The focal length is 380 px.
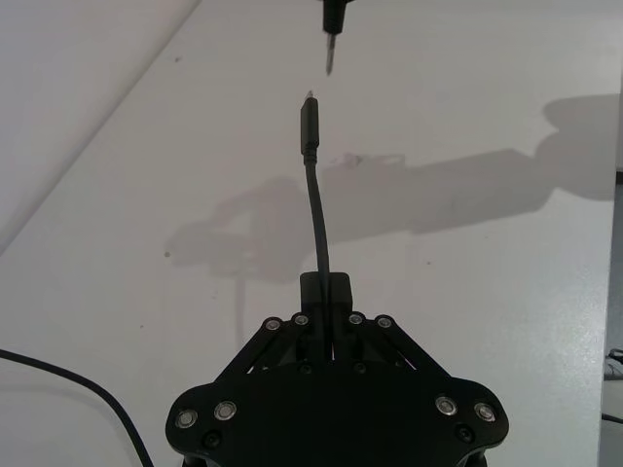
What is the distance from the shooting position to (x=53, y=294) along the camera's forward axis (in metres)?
0.313

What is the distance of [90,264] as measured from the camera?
1.068 feet

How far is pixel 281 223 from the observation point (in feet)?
1.090

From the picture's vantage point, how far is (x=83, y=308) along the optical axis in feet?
0.989

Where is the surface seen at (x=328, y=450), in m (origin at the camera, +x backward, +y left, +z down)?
(-0.090, -0.004, 0.051)

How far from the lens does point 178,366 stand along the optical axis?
0.268 metres

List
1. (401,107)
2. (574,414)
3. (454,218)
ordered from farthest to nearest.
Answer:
1. (401,107)
2. (454,218)
3. (574,414)

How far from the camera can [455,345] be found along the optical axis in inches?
10.40

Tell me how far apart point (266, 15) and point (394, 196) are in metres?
0.361

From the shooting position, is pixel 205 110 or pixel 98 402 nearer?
pixel 98 402

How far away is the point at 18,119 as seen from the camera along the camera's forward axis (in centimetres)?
37.7

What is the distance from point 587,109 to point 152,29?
21.47 inches

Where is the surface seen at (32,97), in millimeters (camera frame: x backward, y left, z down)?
(-388, 284, -141)

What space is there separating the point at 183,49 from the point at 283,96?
18.2 centimetres

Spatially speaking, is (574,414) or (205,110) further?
(205,110)

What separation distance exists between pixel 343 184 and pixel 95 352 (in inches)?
9.45

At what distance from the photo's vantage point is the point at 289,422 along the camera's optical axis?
0.317ft

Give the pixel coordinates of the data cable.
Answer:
[313, 196]
